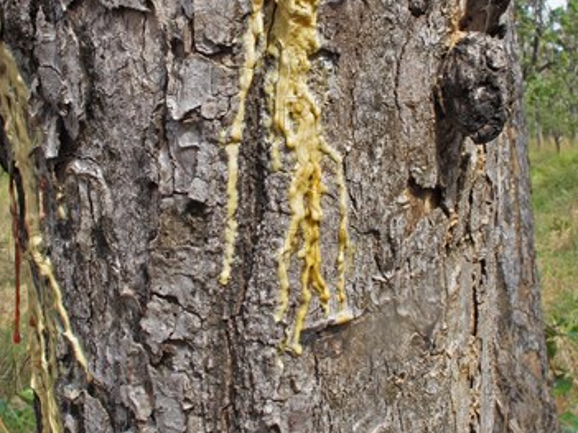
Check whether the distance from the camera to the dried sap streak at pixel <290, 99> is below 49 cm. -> no
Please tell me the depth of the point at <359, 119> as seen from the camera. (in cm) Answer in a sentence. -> The z-distance from the camera to the point at <359, 119> is 80.4 cm.
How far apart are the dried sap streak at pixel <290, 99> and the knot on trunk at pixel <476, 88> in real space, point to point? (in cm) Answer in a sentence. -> Measured in 3D, the distance from the dried sap streak at pixel <290, 99> to the knot on trunk at pixel <476, 88> is 12.0 cm.
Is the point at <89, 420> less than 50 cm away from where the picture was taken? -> no
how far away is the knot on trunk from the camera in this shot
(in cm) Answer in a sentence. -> By my estimate, the knot on trunk is 80.6 cm from the camera.
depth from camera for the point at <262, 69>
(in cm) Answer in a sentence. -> From where the picture was taken, the point at <262, 69> is about 79.0 cm away.
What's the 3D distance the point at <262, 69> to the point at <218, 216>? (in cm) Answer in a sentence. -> As the crow flies, the point at <262, 69> to the point at <218, 216> is 9.6 cm.
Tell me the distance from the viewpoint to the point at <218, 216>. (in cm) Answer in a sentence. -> Measured from the camera, the point at <218, 216> is 79.3 cm away.
